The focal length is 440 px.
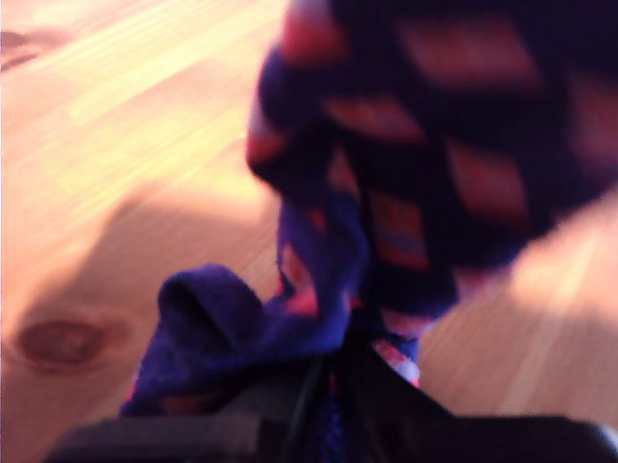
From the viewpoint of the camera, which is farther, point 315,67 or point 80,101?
point 80,101

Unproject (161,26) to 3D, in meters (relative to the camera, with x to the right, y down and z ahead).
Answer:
(-0.079, -0.108, 0.220)

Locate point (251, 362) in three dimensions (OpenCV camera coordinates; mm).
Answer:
(-15, 26, 94)

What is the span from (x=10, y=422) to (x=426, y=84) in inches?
5.39

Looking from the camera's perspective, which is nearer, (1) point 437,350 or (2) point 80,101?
(1) point 437,350

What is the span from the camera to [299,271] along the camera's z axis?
9.7cm

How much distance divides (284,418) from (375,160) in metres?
0.05

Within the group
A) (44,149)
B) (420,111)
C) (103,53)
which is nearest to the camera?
(420,111)

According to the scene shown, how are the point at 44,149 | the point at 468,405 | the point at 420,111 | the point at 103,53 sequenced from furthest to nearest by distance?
the point at 103,53 → the point at 44,149 → the point at 468,405 → the point at 420,111

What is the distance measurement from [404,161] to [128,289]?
0.11 meters

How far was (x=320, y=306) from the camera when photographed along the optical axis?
0.305 feet

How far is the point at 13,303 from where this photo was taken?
0.14 meters

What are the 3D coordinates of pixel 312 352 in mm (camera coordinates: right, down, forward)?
(-2, 25, 97)

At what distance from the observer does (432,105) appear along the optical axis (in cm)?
6.2

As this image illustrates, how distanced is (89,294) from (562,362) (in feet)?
0.53

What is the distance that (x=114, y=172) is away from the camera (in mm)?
170

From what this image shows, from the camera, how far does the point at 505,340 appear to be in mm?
153

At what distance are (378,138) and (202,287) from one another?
5.7 centimetres

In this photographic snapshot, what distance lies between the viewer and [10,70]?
7.47 inches

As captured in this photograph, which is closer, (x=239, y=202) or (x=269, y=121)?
(x=269, y=121)

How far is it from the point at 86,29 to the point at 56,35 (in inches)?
0.54

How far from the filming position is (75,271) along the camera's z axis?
14.6cm

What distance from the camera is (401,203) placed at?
7.7cm
